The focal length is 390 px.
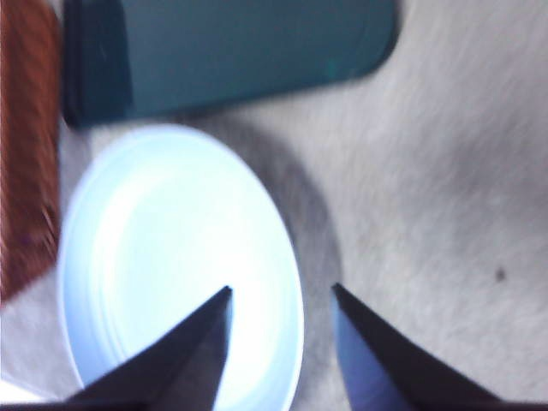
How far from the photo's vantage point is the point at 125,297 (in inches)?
10.85

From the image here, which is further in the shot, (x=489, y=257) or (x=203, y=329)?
(x=489, y=257)

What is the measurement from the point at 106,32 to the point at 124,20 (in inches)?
0.84

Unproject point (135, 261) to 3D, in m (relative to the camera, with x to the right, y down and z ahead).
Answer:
(-0.102, 0.040, 0.271)

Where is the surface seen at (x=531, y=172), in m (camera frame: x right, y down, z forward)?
(0.096, -0.012, 0.150)

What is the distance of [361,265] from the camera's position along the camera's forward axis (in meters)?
0.186

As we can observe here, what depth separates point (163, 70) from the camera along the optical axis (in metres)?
0.252

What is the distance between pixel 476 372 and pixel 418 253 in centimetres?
5.3

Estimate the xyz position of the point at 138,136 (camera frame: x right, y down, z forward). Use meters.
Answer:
(-0.089, -0.042, 0.241)

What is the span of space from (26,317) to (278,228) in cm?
29.1

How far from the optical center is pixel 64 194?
0.321 meters

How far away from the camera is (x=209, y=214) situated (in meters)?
0.237

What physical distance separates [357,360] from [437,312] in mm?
91

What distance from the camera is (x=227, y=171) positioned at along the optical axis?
0.748ft

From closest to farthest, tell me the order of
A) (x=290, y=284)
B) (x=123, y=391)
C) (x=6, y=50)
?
(x=123, y=391)
(x=290, y=284)
(x=6, y=50)

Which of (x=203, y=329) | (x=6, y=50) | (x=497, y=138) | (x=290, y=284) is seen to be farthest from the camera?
(x=6, y=50)

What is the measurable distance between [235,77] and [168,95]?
0.054 meters

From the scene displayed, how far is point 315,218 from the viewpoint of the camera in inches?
7.84

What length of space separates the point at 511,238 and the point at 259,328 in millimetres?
134

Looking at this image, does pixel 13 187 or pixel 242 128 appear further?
pixel 13 187

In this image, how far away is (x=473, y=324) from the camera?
161 millimetres

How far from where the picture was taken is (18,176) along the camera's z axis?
0.907 feet
